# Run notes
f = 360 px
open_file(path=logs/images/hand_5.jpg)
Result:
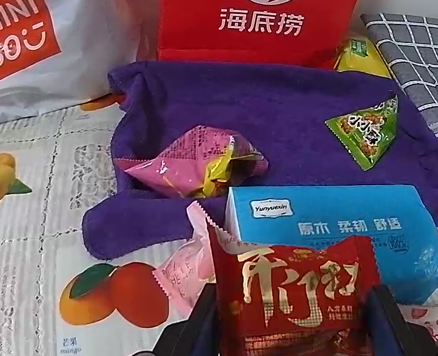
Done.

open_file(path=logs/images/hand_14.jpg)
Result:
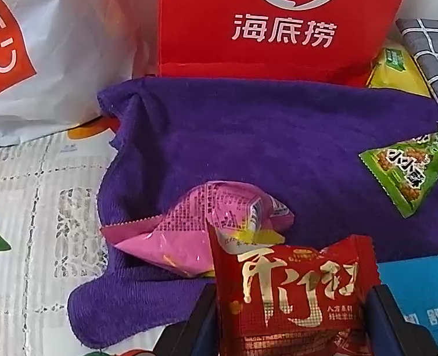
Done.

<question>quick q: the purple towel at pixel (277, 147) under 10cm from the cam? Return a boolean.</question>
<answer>false</answer>
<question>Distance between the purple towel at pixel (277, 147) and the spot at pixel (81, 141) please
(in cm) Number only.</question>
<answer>18.4</answer>
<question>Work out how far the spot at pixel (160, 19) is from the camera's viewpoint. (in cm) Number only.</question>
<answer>28.7</answer>
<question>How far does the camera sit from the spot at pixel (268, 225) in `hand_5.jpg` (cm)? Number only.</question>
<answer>22.4</answer>
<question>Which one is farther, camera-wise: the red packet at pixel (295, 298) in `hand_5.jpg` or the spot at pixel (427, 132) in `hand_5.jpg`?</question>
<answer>spot at pixel (427, 132) in `hand_5.jpg`</answer>
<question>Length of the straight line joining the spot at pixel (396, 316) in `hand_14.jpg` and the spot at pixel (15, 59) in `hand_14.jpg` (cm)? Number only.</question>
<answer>29.6</answer>
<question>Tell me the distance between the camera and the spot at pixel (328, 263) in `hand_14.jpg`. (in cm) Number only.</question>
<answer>11.1</answer>
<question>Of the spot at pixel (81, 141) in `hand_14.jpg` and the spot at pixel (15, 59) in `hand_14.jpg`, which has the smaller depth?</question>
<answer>spot at pixel (15, 59) in `hand_14.jpg`</answer>
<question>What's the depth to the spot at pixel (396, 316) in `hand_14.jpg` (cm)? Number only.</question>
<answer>8.5</answer>
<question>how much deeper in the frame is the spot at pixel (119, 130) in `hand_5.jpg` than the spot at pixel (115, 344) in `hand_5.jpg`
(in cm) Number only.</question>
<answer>8.4</answer>
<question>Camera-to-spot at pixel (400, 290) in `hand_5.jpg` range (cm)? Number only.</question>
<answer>21.5</answer>
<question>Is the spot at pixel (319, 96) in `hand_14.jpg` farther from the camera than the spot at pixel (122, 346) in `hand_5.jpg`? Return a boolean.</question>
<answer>true</answer>
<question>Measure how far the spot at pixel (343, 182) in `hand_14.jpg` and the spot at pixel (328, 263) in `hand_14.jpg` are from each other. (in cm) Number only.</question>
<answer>20.9</answer>
